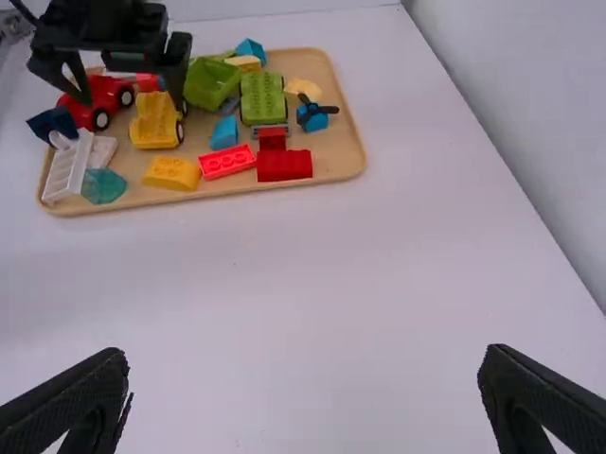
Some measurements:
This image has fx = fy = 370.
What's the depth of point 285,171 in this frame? 42.4cm
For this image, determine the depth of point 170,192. 42.3cm
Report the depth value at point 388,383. 32.2cm
